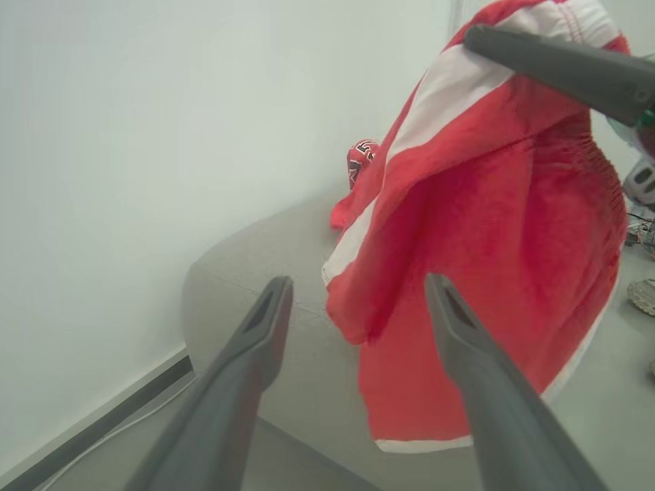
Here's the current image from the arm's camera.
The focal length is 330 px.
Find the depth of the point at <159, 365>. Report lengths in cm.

About 75.4 centimetres

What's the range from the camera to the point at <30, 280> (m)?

About 0.516 metres

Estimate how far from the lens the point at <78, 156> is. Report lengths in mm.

About 520 millimetres

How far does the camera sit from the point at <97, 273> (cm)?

About 59.5 centimetres

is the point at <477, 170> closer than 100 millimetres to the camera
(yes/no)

No

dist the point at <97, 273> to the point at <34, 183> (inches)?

About 6.7 inches

